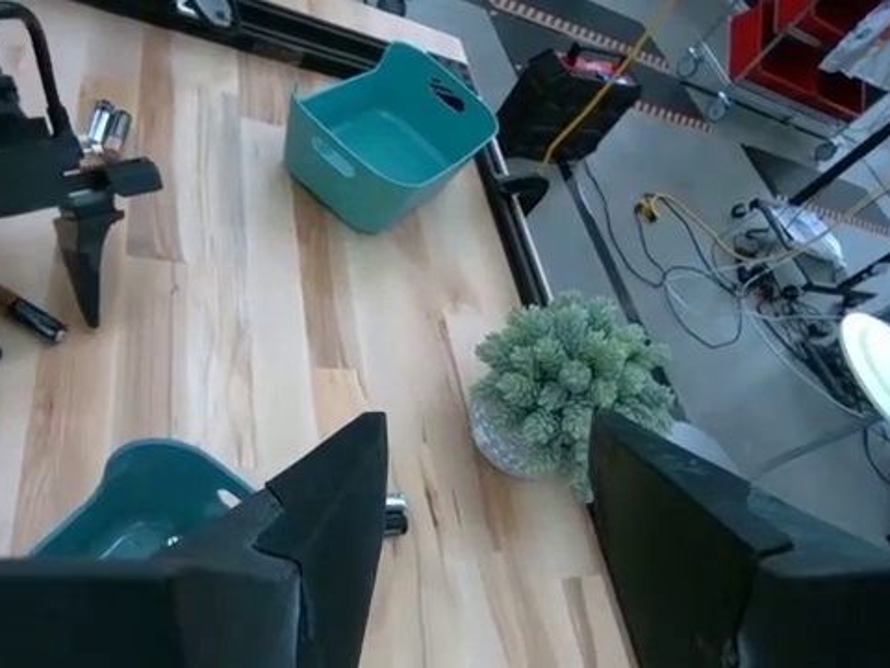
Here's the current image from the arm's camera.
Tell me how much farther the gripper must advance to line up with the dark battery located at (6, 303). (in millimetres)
about 256 millimetres
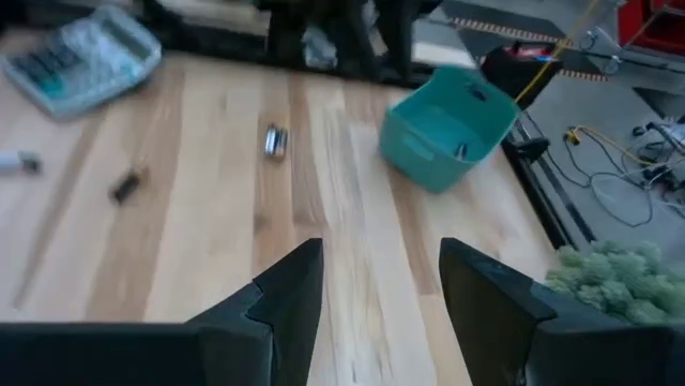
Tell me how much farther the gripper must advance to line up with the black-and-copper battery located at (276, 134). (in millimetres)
about 350 millimetres
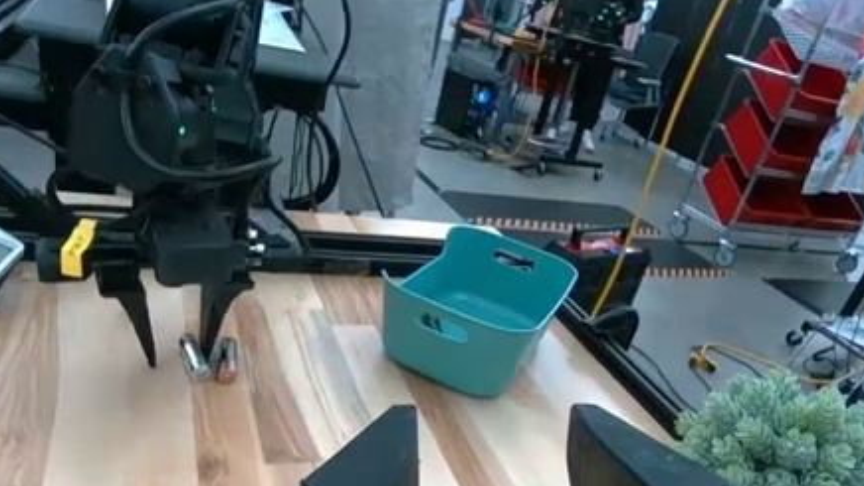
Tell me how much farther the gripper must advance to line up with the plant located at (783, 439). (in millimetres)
about 234 millimetres
